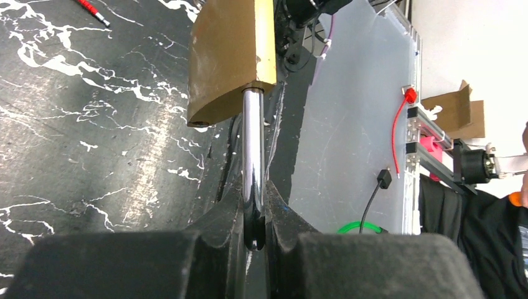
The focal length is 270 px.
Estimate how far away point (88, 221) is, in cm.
26.8
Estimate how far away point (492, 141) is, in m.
1.823
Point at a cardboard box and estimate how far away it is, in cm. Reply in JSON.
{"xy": [461, 115], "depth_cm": 180.9}
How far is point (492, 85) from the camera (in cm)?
192.9
